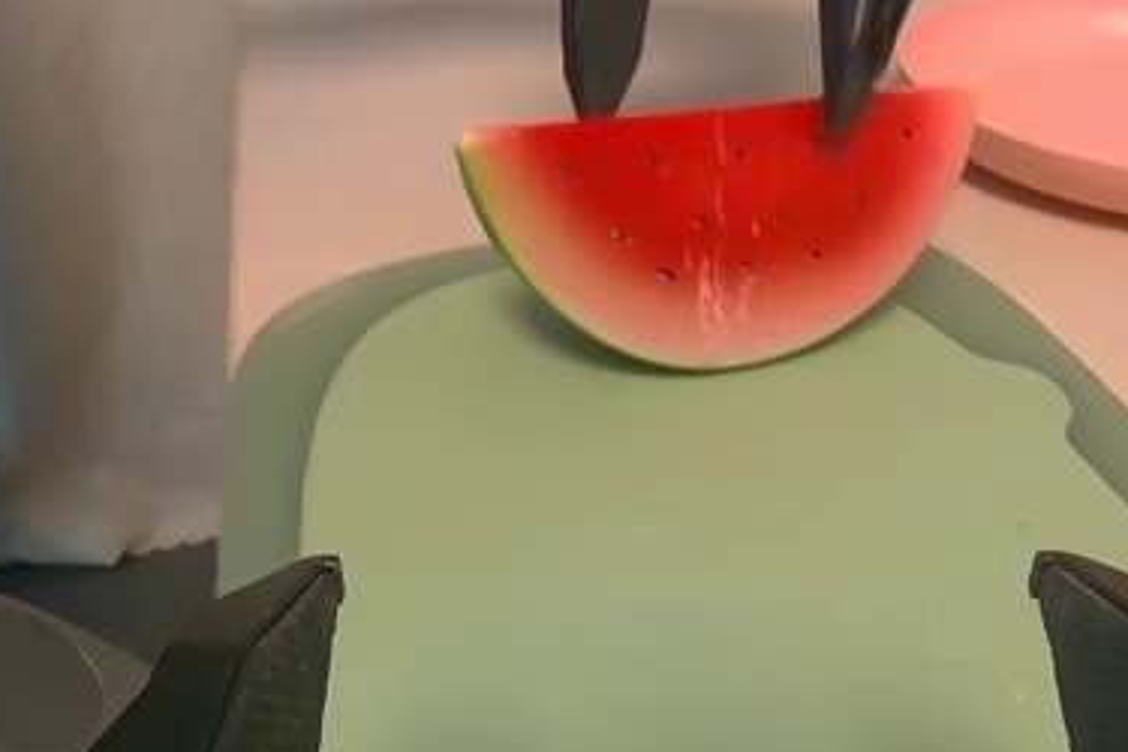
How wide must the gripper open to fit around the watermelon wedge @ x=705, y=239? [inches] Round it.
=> 2in.
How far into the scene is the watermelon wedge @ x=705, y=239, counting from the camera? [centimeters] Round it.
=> 26cm.
